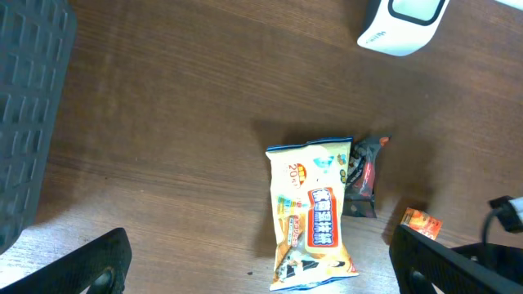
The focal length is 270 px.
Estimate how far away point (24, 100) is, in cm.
27.8
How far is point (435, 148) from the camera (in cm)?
43.9
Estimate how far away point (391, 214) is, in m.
0.44
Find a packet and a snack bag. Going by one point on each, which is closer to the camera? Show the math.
Packet: pixel (358, 207), depth ~ 41.4 cm
Snack bag: pixel (313, 264), depth ~ 35.9 cm
Depths: 35.9 < 41.4
Answer: snack bag
